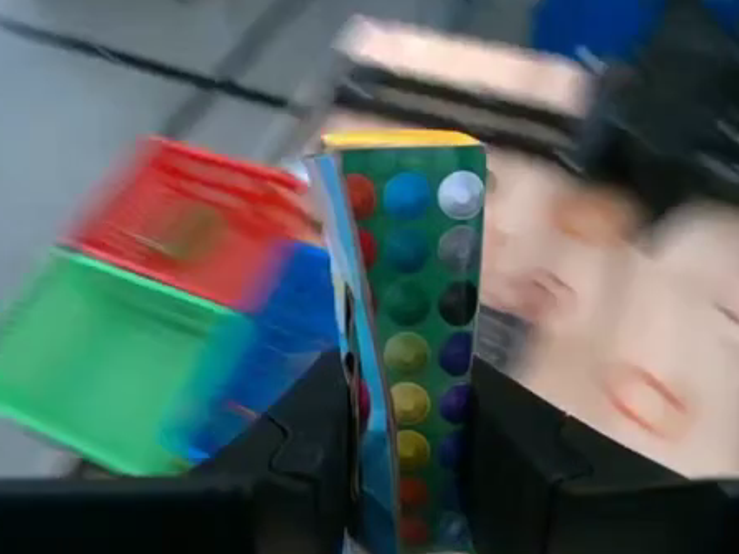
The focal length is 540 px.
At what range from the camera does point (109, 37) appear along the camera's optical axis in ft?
7.525

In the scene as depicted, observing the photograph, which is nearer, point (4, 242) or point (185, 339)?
point (185, 339)

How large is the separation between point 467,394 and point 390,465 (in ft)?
0.053

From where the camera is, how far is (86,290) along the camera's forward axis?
0.379m

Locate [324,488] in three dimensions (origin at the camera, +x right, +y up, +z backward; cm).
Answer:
(-0.6, -2.6, -6.6)

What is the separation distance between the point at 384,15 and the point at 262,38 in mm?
515

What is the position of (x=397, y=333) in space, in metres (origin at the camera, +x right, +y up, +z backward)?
(0.004, -0.008, -0.078)

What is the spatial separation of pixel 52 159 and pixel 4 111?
0.410 metres

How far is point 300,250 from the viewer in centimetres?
37.0

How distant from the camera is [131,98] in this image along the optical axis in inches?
81.27

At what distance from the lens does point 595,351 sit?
0.521m

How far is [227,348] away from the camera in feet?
1.096

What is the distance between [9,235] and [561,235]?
1819 mm

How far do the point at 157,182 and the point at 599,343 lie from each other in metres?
0.429

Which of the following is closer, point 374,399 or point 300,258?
point 374,399

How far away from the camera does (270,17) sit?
2.285 m

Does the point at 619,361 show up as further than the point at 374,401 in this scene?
Yes

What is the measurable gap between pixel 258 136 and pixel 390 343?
1.929 metres

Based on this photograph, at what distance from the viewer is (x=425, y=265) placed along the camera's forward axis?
0.076m

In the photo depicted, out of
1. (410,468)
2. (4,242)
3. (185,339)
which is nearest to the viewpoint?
(410,468)

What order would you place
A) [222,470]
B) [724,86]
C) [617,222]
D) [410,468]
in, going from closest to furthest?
1. [222,470]
2. [410,468]
3. [724,86]
4. [617,222]

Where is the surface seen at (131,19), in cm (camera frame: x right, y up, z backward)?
(-106.7, 115.5, -236.0)

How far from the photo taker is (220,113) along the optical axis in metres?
1.978
